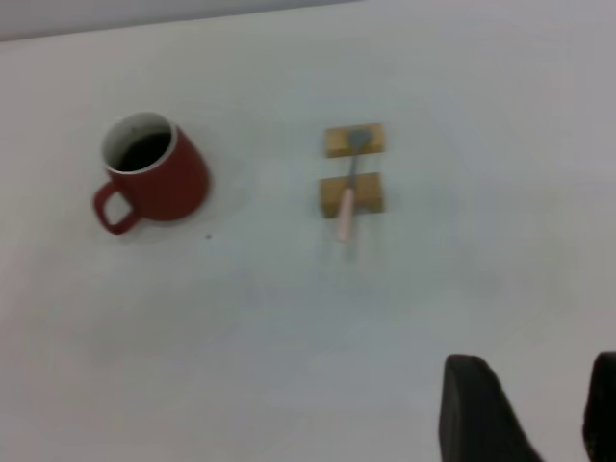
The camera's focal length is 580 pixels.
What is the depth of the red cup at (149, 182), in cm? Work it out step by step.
Real size ≈ 10.6 cm
Opposite edges: (131, 116), (159, 219)
Apparent size = √((159 − 131)² + (219 − 116)²) = 107 px
Depth = focal length × real size / apparent size = 580 × 10.6 / 107 = 57.5 cm
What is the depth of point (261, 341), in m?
0.53
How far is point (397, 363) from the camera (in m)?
0.50
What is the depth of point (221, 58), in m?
0.72
